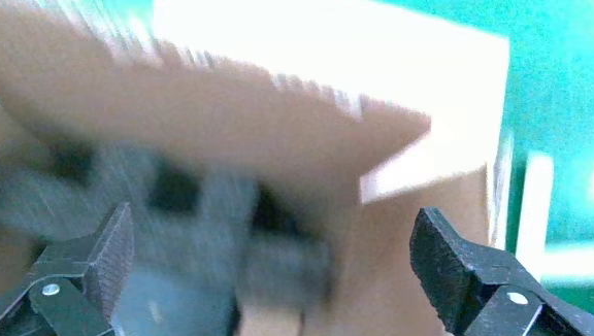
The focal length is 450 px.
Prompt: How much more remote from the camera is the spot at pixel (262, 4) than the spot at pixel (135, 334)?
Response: 5.7 centimetres.

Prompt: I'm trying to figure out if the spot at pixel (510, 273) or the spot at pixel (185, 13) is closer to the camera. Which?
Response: The spot at pixel (510, 273).

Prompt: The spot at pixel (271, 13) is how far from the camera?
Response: 40.0 centimetres.

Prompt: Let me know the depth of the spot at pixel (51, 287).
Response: 9.4 centimetres.

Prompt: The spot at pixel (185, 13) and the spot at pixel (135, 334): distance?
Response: 27.2 centimetres.

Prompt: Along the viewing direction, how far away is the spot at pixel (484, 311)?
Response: 9.8 centimetres.

